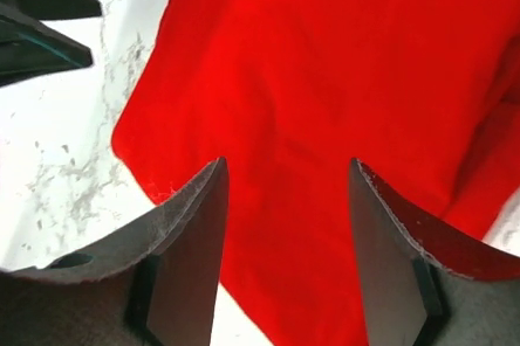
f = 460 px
Query: In the approach direction, what's the distance between the fingertips and the red cloth near 350,15? Give it in inches. Leave out the unit.
Result: 4.8
Query: How far do I shift left or right to line up with the red cloth near 350,15? Give it in inches. Leave out the unit. Positive means right.
Result: +1.4
